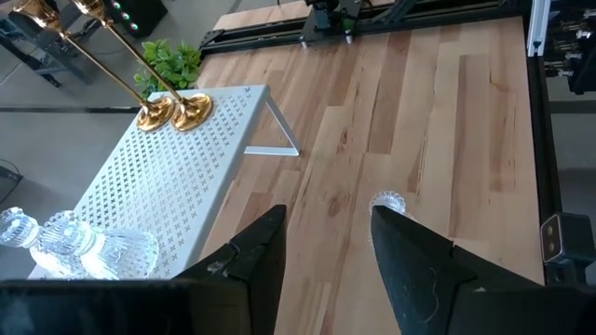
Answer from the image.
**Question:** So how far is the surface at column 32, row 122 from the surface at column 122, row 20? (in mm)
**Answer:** roughly 1427 mm

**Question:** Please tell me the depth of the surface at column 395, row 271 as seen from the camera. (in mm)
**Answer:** Depth: 83 mm.

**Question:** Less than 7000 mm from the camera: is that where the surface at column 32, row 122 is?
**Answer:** Yep.

